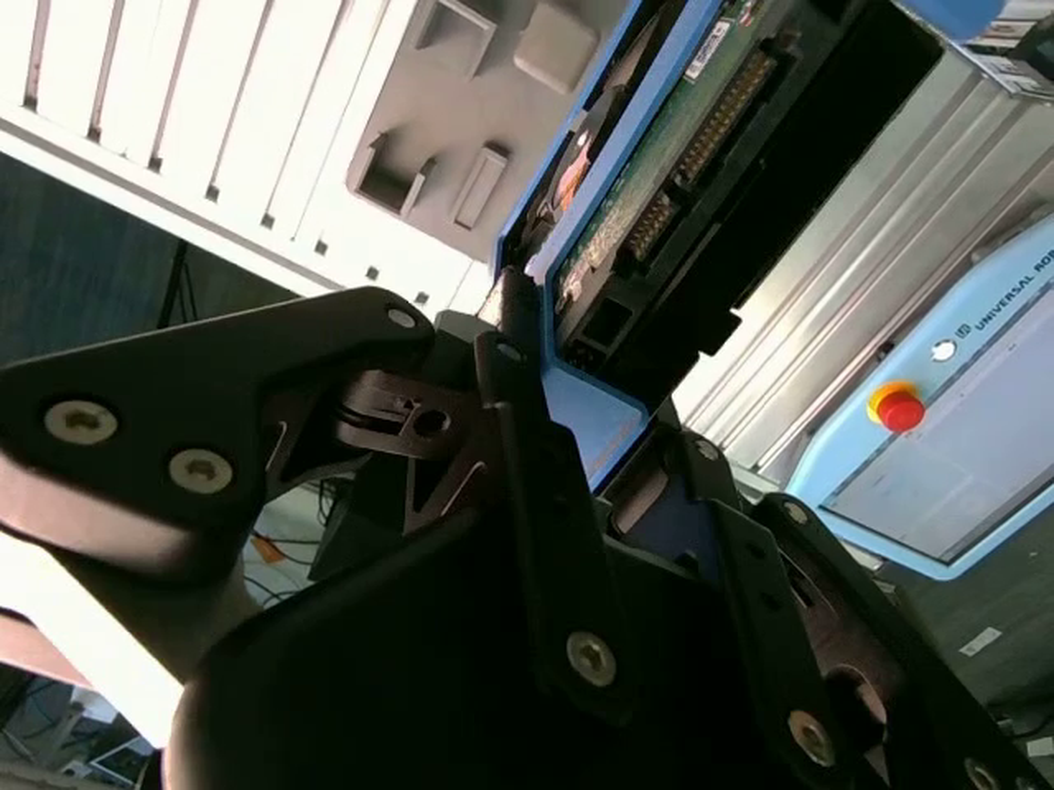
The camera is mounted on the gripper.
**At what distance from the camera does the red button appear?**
That's 455 millimeters.

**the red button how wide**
Around 28 millimeters across.

